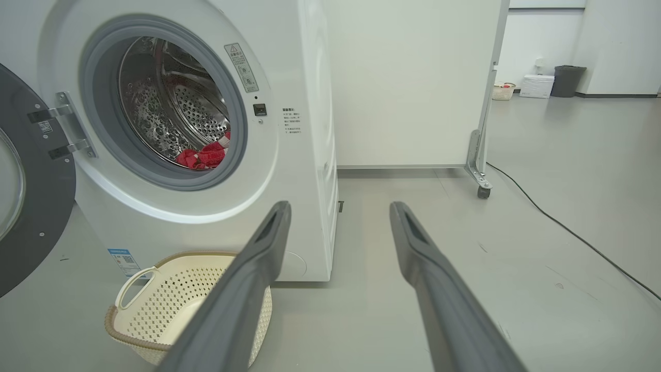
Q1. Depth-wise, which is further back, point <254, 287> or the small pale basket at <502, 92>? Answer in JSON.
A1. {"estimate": "small pale basket at <502, 92>"}

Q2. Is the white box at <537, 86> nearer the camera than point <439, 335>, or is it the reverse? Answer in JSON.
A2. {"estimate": "point <439, 335>"}

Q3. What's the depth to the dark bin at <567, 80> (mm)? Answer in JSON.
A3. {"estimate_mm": 2446}

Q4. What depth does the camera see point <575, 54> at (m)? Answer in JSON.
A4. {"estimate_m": 2.486}

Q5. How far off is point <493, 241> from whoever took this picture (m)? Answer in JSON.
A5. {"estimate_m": 0.817}

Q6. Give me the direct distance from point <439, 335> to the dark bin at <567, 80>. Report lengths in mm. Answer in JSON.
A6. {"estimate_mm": 3590}

